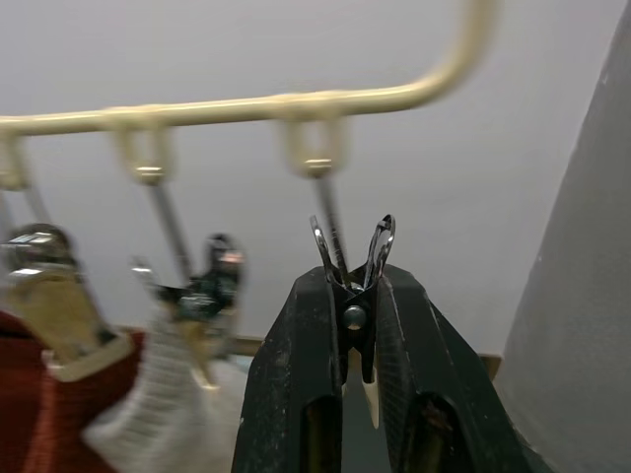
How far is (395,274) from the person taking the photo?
8.8 centimetres

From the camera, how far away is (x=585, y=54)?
1.966ft

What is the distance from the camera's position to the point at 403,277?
8.8 cm

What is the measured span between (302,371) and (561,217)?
78.5 cm

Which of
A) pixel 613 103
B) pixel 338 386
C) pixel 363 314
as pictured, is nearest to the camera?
pixel 338 386

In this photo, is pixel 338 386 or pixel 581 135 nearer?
pixel 338 386

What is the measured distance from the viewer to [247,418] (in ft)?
0.20

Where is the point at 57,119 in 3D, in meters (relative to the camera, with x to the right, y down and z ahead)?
(-0.101, -0.045, 0.149)

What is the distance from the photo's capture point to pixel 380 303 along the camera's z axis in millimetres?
84

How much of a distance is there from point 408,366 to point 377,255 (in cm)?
5.4

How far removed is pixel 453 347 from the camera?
70mm

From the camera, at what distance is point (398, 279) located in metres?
0.09

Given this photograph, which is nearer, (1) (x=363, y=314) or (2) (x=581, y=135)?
(1) (x=363, y=314)

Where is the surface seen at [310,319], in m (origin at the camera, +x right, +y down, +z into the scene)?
(-0.001, 0.016, 0.074)

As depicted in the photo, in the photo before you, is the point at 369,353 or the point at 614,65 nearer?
the point at 369,353

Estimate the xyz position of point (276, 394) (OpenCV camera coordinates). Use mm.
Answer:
(-6, 26, 63)

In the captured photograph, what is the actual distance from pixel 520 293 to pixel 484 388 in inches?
34.56

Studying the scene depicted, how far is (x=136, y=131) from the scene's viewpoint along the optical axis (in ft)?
0.44

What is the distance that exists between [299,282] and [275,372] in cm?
2.5

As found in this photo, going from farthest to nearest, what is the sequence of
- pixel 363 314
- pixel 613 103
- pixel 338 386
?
pixel 613 103 → pixel 363 314 → pixel 338 386

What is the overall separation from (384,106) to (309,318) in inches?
3.80

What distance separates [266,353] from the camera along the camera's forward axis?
7.1 cm
